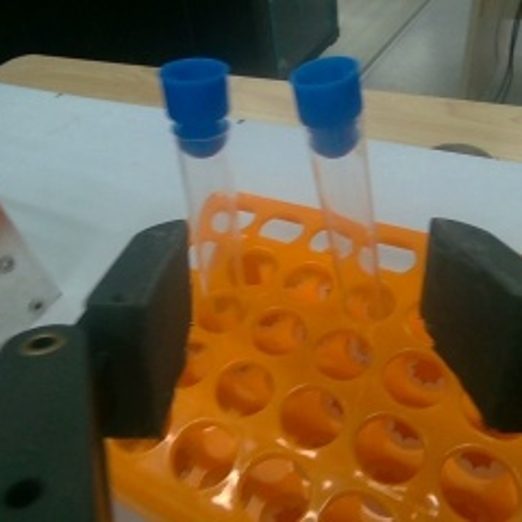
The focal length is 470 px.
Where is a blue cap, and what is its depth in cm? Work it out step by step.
Position in the image: (327, 77)
Edges: (322, 60), (335, 155)
Apparent size = sqrt((335 - 322)^2 + (155 - 60)^2) = 96 px
Real size ≈ 2.2 cm
Depth = focal length * real size / apparent size = 470 * 2.2 / 96 = 10.8 cm
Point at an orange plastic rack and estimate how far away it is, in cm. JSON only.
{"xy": [327, 429], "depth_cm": 13.3}
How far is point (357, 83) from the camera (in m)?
0.11
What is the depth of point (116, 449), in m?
0.14
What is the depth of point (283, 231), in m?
0.20
